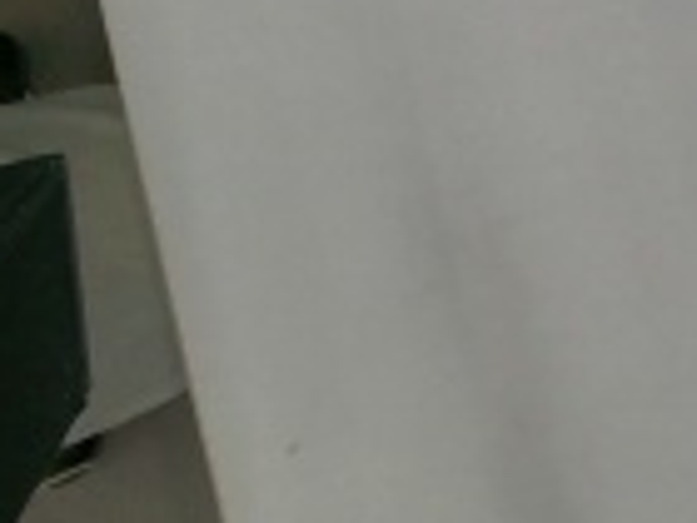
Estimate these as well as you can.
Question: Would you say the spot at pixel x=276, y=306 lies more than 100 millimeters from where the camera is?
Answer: Yes

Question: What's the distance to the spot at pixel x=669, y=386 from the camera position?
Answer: 263 millimeters

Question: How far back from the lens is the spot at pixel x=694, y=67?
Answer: 267 millimeters

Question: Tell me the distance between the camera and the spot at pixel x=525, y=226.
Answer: 268 millimeters

